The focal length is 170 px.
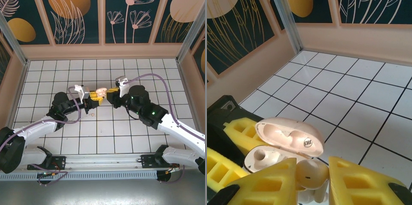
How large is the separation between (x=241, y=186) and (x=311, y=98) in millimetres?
500

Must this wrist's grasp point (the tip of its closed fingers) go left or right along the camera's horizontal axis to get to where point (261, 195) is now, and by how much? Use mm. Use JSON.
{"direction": "left", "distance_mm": 18}

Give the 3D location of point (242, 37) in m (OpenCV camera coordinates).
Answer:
(-0.271, -0.262, 0.676)

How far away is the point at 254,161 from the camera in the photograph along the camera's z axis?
111 mm

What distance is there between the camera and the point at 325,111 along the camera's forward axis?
503 mm

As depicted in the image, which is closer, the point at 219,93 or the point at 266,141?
the point at 266,141

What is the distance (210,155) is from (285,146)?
0.176 ft

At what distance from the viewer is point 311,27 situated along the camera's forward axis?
0.76 metres

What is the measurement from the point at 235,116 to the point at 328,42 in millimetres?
684

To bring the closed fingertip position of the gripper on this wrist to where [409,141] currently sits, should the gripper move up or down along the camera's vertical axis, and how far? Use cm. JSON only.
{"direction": "down", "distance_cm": 5.0}

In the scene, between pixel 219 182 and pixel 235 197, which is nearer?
pixel 235 197

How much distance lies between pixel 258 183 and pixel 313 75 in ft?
1.96

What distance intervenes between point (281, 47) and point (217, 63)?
0.31 meters

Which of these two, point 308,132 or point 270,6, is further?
point 270,6

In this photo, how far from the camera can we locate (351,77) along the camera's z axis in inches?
22.70

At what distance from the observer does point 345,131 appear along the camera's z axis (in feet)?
1.43

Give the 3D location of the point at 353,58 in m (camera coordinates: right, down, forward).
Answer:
(0.170, -0.168, 0.649)

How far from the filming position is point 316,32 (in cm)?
75.4

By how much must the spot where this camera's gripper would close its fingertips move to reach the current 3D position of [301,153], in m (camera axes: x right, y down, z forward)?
(-0.007, -0.001, 0.021)

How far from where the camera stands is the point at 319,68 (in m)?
0.67

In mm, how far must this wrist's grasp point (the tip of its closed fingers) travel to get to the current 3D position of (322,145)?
14

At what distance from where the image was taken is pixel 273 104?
596mm

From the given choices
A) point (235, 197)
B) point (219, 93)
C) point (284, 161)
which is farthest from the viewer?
point (219, 93)

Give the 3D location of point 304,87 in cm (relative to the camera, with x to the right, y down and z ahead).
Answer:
(-1.9, -5.5, 61.6)

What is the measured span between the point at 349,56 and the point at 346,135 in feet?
1.21

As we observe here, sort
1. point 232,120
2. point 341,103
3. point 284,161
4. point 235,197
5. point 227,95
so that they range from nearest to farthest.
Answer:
1. point 235,197
2. point 284,161
3. point 232,120
4. point 227,95
5. point 341,103

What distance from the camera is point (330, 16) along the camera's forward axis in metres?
0.65
